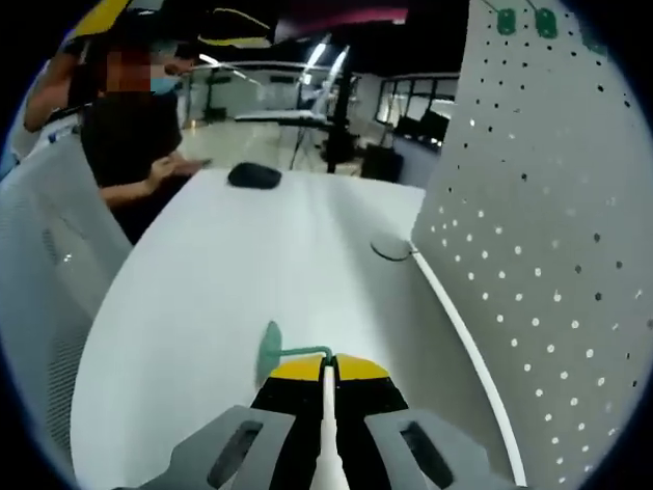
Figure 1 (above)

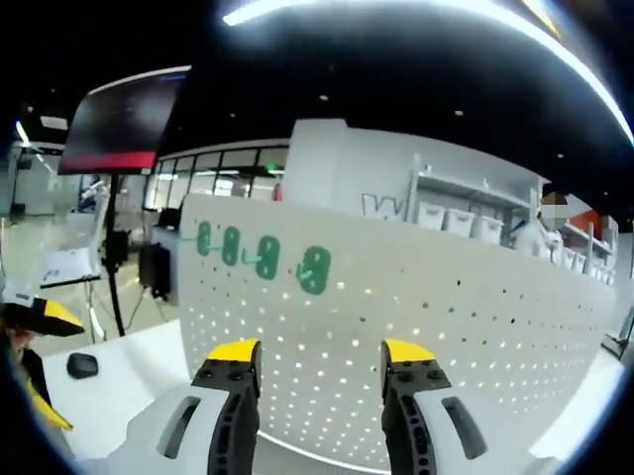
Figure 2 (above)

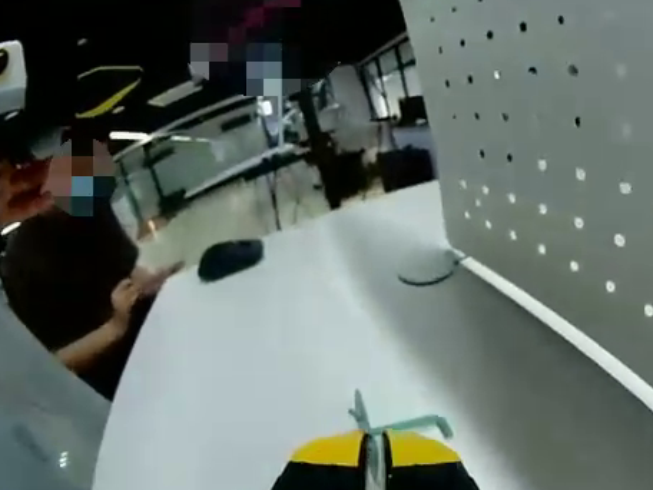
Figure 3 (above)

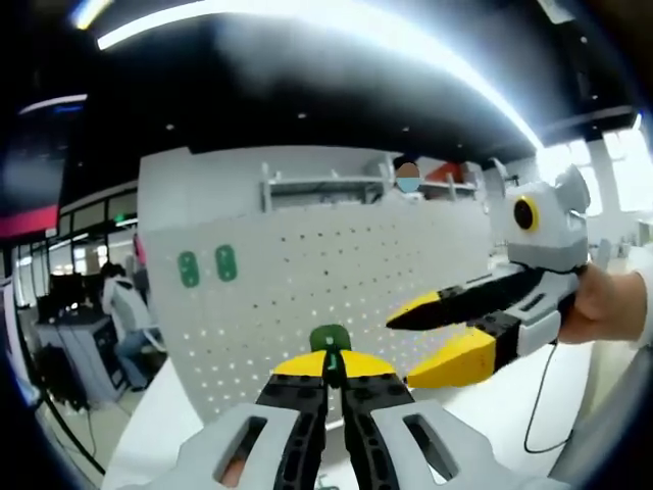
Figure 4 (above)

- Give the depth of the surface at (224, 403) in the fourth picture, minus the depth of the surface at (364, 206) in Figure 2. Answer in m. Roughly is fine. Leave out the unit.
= -2.36
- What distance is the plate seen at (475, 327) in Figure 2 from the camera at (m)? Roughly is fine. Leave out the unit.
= 0.14
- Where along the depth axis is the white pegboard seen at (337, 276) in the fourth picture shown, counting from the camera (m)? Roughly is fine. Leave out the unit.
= 0.30
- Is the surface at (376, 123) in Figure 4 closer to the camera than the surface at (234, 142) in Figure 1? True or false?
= True
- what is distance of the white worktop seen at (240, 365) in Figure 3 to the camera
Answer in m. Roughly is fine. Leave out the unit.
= 0.21
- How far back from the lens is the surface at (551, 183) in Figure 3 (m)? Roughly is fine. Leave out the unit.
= 0.12
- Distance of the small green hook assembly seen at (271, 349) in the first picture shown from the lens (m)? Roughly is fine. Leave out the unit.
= 0.14
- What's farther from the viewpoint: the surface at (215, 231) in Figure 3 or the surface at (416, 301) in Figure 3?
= surface at (215, 231) in Figure 3
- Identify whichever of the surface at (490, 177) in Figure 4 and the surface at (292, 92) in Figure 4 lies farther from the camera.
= surface at (490, 177) in Figure 4
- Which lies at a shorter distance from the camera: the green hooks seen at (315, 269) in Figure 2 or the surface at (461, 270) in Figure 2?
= surface at (461, 270) in Figure 2
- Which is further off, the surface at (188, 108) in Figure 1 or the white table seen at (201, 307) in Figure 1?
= surface at (188, 108) in Figure 1
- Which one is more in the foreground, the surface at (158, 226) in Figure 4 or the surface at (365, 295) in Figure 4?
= surface at (365, 295) in Figure 4
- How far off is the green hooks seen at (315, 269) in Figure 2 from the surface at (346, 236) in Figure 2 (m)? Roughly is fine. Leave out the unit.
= 0.04
